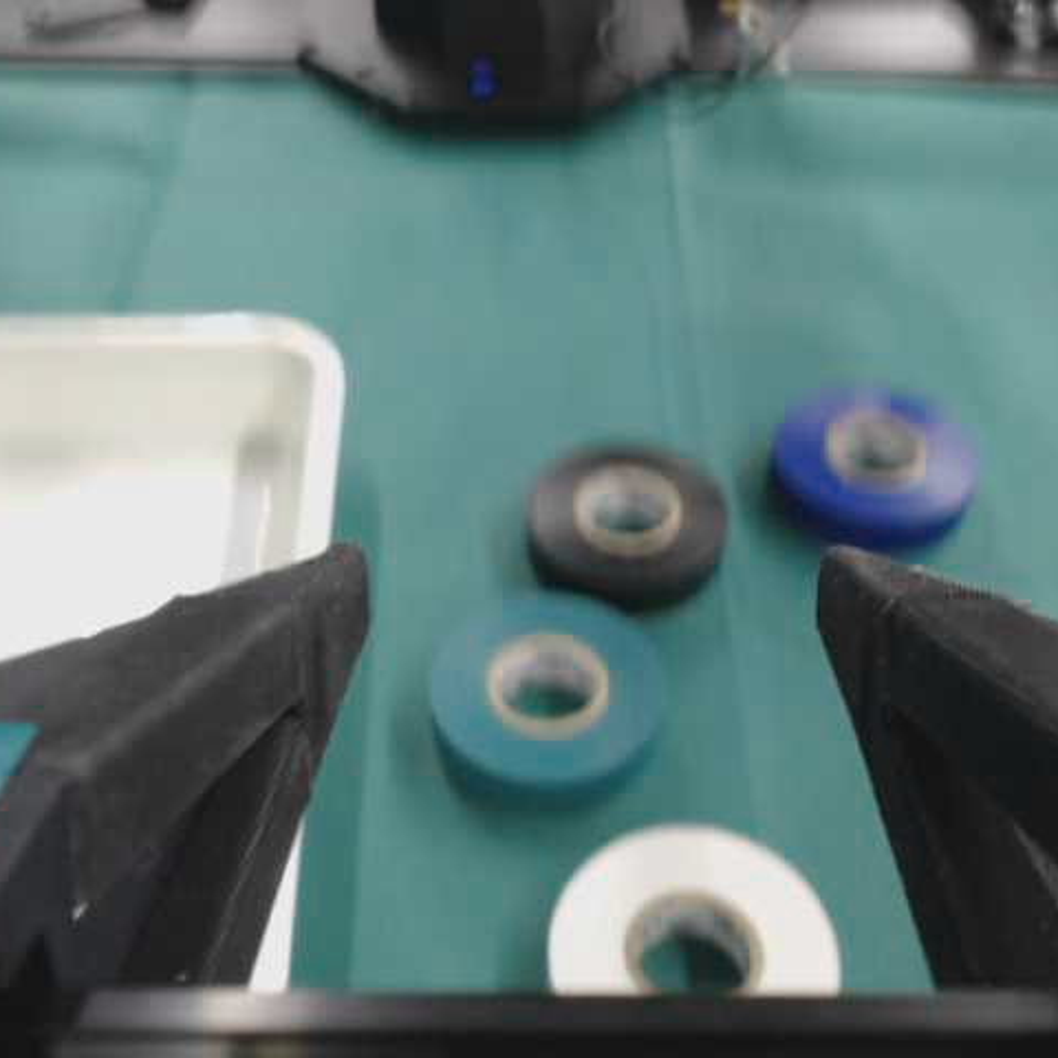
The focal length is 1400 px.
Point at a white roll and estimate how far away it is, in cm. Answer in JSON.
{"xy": [702, 882], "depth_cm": 38.0}
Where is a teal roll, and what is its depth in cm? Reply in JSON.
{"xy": [545, 684], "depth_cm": 45.1}
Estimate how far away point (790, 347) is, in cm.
58.5
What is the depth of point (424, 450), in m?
0.529
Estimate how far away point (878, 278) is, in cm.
62.6
